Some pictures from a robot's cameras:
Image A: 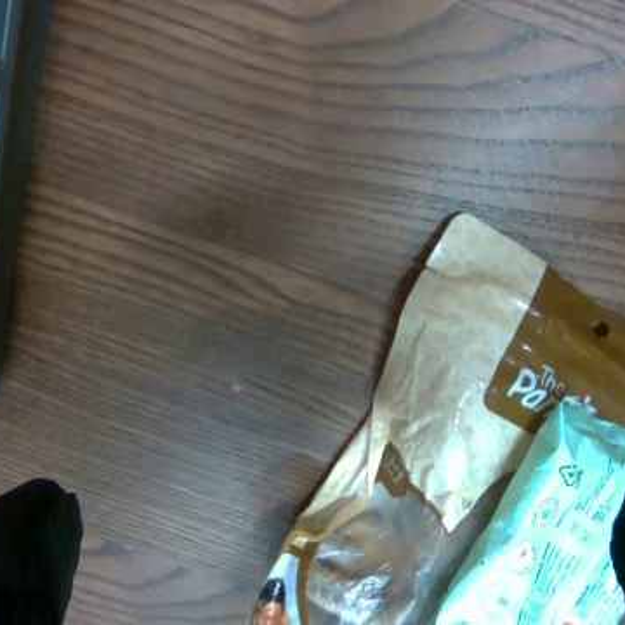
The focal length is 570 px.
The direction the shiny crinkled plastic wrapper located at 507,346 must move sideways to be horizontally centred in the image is left.
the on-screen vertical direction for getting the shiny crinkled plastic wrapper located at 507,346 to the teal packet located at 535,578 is down
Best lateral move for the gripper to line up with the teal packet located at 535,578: right.
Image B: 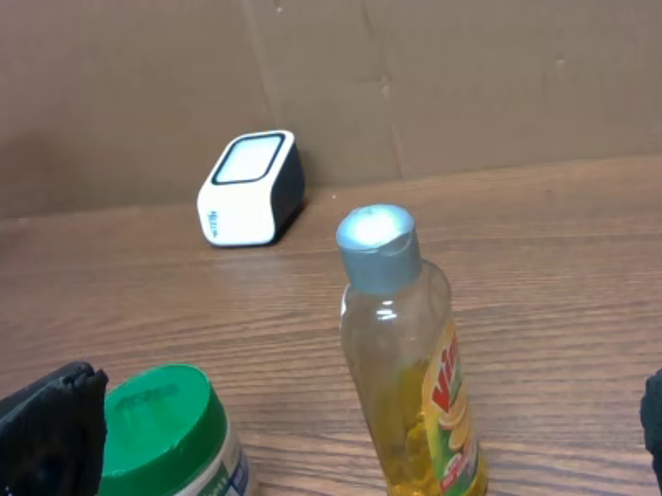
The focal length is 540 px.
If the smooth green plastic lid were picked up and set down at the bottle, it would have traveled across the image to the right.
